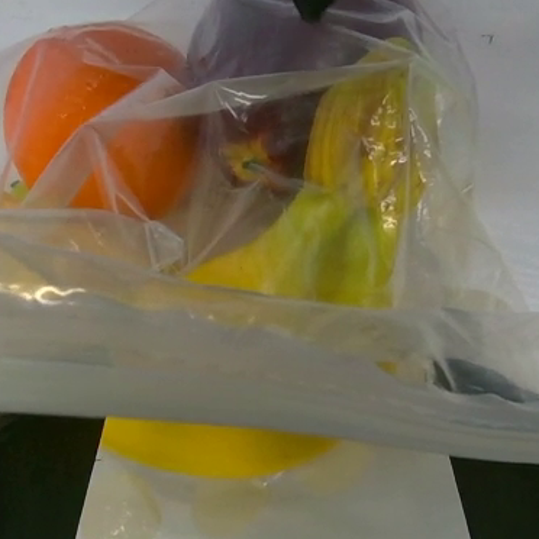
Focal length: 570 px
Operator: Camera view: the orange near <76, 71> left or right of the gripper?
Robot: Pretty sure it's left.
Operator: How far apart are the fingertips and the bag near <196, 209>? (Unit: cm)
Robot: 4.9cm from the fingertips.
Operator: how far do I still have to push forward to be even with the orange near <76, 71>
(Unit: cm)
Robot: Close to 6.6cm.
